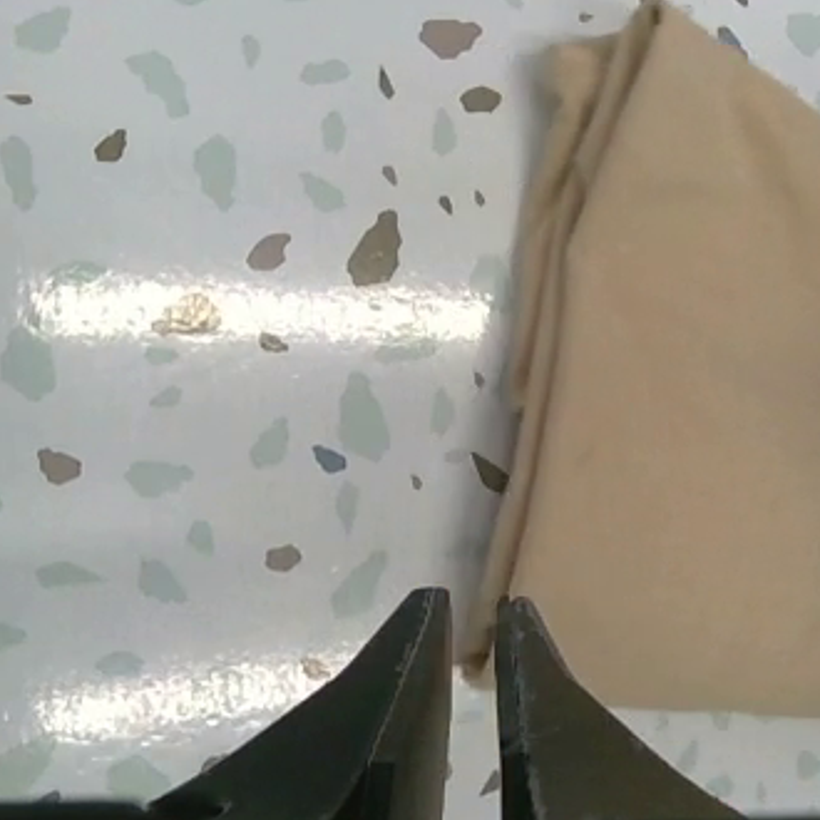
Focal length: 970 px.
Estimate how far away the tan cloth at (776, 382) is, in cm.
35.8
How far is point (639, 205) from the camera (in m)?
0.32
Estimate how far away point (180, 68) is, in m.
0.26
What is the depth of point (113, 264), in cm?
25.5
